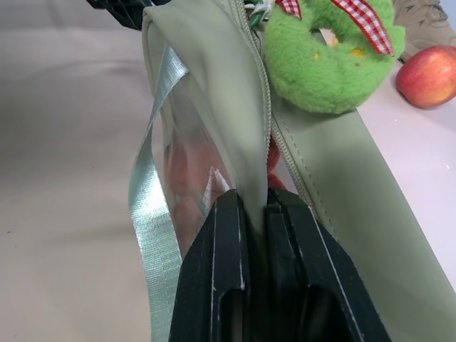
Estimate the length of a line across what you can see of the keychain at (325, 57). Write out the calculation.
Actual size ≈ 5.0 cm
Edge pixels: (264, 57), (395, 57)
Size in pixels = 395 - 264 = 131 px
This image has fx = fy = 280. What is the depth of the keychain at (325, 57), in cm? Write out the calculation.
Depth = focal length × actual size / size in pixels = 280 × 5.0 / 131 = 10.7 cm
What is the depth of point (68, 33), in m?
0.327
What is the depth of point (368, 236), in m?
0.094
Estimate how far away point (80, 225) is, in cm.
21.0
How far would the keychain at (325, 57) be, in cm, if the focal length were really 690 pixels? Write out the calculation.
Depth = focal length × actual size / size in pixels = 690 × 5.0 / 131 = 26.3 cm
